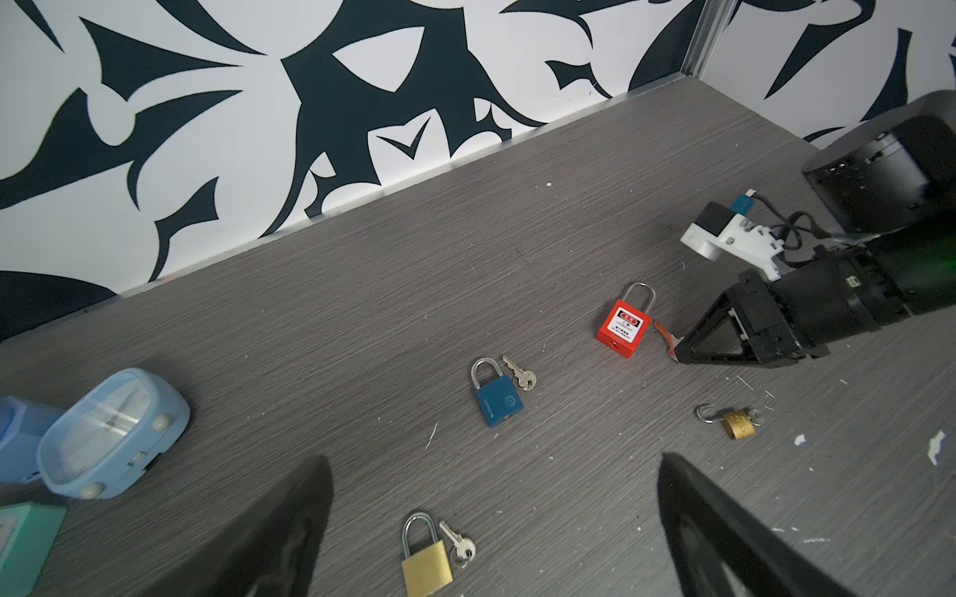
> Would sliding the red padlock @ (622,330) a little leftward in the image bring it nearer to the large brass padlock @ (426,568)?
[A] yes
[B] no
A
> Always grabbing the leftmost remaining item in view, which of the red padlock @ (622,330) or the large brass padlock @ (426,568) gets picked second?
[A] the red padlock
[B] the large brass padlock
A
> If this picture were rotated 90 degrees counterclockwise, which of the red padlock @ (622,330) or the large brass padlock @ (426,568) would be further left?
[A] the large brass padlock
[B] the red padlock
B
